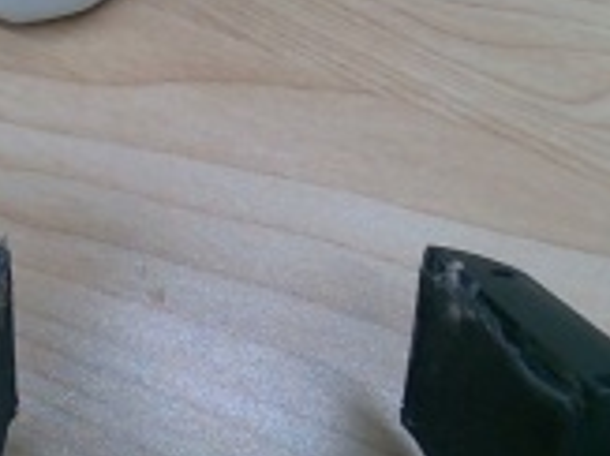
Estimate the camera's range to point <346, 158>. About 0.141 meters.
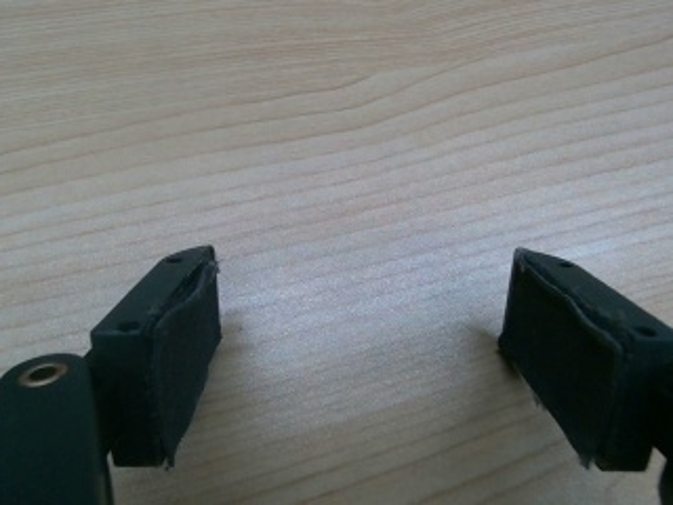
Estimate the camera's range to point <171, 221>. About 0.126 meters.
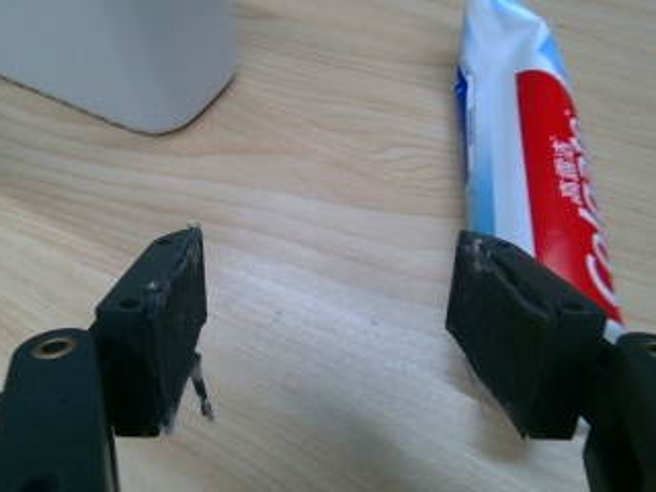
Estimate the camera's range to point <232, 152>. About 0.198 meters.
